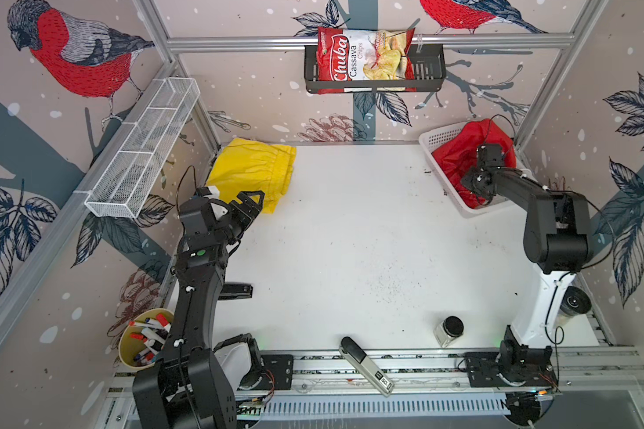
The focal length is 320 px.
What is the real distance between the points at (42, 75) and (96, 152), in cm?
18.1
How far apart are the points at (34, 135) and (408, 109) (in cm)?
102.0
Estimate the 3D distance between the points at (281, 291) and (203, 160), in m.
0.650
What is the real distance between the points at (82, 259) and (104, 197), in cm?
13.7
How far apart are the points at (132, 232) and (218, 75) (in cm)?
54.9
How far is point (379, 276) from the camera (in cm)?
89.9
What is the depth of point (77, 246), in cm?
66.3
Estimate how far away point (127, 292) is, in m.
0.802
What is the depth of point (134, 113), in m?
0.815
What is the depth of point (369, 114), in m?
1.218
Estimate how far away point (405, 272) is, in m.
0.908
